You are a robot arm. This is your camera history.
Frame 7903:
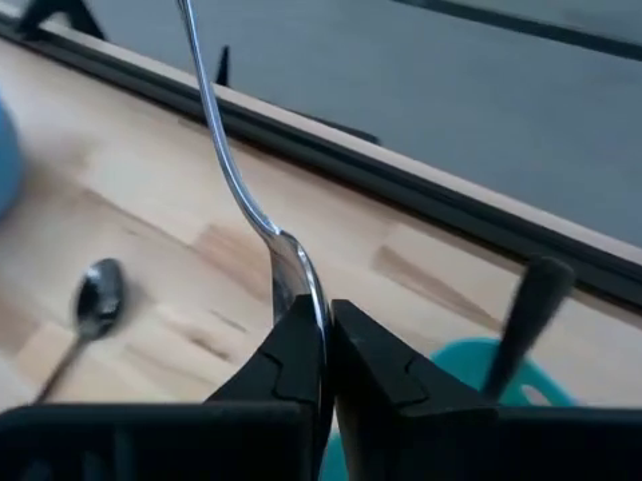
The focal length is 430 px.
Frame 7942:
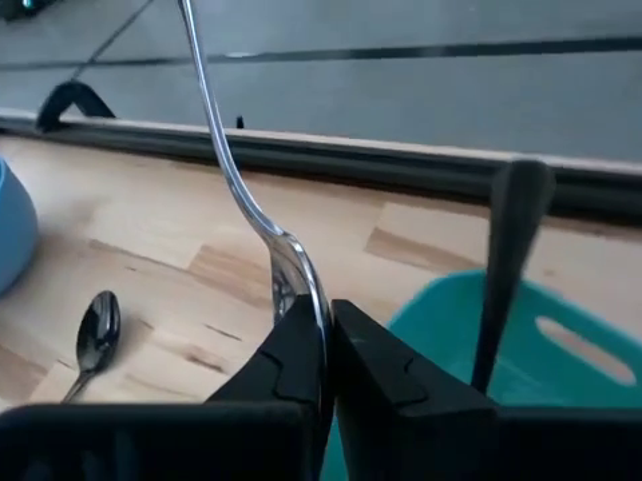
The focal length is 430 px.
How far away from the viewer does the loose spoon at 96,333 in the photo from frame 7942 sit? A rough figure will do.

269 millimeters or so.

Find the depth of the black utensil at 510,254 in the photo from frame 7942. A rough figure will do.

Approximately 167 millimeters.

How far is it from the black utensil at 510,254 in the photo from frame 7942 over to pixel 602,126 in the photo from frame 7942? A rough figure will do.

About 1498 millimeters apart.

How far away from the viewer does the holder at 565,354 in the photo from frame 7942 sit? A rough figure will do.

173 millimeters.

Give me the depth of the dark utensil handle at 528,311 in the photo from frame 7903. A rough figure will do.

About 198 millimeters from the camera.

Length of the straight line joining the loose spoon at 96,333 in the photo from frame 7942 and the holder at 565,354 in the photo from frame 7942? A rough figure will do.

About 257 millimeters, straight-line.

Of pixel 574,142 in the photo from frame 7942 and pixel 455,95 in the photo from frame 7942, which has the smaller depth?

Pixel 574,142 in the photo from frame 7942 sits closer.

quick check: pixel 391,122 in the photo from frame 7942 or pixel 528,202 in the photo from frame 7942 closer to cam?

That's pixel 528,202 in the photo from frame 7942.

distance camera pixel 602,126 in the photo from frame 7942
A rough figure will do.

About 1394 millimeters from the camera.

